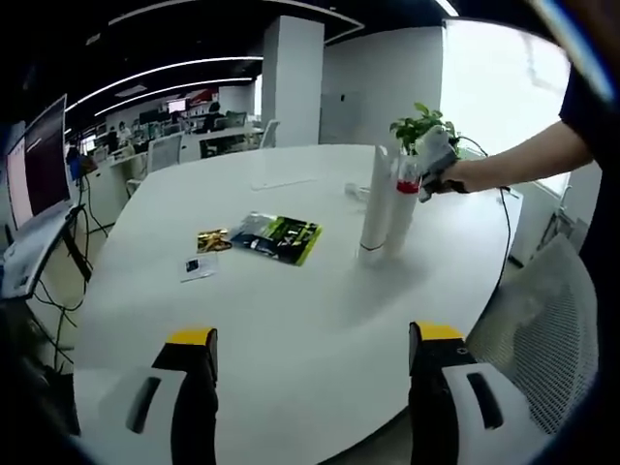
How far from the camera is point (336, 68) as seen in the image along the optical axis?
287.1cm

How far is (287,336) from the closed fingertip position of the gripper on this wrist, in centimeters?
11.1

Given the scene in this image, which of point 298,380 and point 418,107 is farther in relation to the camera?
point 418,107

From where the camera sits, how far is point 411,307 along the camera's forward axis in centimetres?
24.3

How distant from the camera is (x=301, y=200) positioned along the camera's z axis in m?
0.507

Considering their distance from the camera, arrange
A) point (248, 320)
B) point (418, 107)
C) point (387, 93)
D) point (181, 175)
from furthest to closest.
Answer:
point (387, 93)
point (418, 107)
point (181, 175)
point (248, 320)

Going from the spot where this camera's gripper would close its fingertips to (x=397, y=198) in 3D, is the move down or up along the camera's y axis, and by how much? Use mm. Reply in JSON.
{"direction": "up", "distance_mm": 99}

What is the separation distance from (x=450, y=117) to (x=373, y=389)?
9.044 feet

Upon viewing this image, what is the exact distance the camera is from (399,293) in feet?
0.874

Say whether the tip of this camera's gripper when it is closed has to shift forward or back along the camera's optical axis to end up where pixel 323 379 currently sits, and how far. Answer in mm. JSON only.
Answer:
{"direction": "forward", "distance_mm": 42}

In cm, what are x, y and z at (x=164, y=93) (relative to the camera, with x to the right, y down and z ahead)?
(-382.5, -354.3, 324.5)

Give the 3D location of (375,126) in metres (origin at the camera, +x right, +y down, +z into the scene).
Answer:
(0.944, -1.619, 2.747)

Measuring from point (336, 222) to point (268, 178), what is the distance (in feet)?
1.062

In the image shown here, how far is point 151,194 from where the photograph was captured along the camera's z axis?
54.4 cm

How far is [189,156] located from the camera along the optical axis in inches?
72.57

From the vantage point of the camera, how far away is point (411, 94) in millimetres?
2058

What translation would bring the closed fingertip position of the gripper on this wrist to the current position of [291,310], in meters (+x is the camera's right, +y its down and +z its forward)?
(-0.026, 0.047, 0.116)

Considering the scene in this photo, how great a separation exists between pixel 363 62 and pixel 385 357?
3702 mm

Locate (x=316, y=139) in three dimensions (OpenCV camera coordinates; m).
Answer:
(0.041, -1.516, 3.104)

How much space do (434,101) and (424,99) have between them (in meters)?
0.146

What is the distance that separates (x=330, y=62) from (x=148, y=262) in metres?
4.257

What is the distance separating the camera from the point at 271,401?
14.2 centimetres

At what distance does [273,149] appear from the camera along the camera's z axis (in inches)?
41.73

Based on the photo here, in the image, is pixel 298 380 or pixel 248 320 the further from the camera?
pixel 248 320

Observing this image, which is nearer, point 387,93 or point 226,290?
point 226,290

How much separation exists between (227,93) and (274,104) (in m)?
3.022

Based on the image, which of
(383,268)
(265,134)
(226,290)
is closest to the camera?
(226,290)
